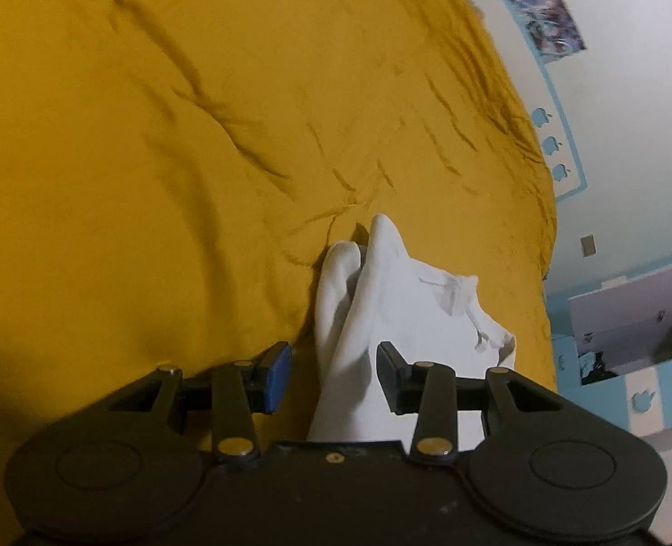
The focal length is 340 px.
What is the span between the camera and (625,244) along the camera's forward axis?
164.6cm

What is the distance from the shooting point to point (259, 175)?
0.501 feet

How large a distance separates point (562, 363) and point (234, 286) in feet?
7.33

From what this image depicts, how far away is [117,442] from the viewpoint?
0.06m

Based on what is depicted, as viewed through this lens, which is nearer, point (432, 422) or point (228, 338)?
point (432, 422)

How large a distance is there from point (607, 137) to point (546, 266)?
0.87 metres

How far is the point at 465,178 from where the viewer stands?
0.55 metres

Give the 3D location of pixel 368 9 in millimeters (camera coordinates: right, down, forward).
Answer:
(50, -413, 416)

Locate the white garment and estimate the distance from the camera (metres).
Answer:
[373,288], 0.172 metres

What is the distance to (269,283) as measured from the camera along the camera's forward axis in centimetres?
14.6

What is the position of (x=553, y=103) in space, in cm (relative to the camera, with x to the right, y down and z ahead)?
(111.8, -86.8, 133.3)

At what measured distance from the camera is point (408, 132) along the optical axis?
13.97 inches

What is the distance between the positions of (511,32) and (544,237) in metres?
1.02

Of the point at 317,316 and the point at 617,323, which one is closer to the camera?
the point at 317,316

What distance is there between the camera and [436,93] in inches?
25.86

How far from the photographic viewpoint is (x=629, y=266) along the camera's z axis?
1.73m

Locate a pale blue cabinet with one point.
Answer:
(636, 334)

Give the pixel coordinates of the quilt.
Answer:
[145,152]

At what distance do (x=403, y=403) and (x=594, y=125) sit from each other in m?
2.01

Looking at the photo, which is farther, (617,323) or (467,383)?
(617,323)
